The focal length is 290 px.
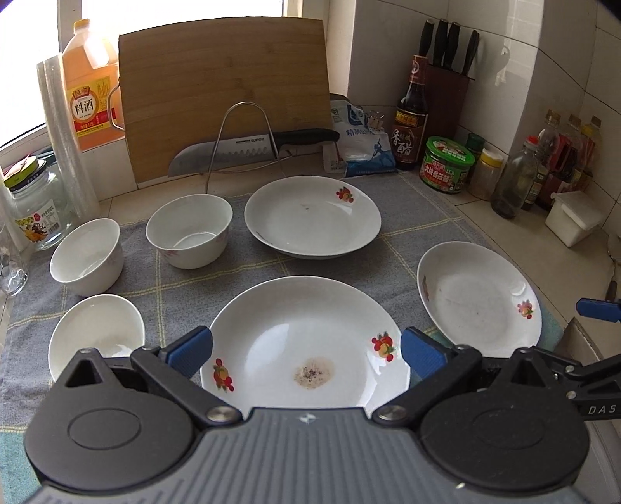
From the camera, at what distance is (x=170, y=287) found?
31.3cm

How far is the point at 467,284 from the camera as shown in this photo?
34.1cm

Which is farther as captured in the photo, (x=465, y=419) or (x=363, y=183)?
(x=363, y=183)

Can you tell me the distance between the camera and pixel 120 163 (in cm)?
42.1

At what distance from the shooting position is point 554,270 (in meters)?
0.38

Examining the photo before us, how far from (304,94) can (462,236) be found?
359mm

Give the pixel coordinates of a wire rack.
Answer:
[219,134]

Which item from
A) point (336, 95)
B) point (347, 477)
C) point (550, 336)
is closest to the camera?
point (347, 477)

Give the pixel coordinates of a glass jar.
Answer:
(35,206)

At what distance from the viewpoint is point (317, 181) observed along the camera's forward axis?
44.3cm

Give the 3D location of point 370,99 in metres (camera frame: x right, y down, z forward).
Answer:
(0.135, -0.350, 0.549)

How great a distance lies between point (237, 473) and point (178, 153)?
1.454ft

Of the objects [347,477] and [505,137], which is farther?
[505,137]

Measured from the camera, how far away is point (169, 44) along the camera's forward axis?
0.31m

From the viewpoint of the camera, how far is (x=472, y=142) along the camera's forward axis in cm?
50.0

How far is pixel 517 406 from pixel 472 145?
604mm

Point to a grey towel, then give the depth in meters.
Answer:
[408, 217], 0.440 meters

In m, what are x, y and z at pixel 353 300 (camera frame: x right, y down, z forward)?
(0.045, 0.040, 0.283)

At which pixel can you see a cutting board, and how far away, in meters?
(225, 93), 0.388 meters

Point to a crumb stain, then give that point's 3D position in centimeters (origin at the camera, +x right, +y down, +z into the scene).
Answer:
[314,373], at (0.6, 10.1, 24.5)

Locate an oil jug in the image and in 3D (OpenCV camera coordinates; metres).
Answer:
[93, 89], at (-0.354, -0.282, 0.315)

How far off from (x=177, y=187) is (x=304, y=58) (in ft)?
1.06

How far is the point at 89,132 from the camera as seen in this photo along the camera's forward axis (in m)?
0.35
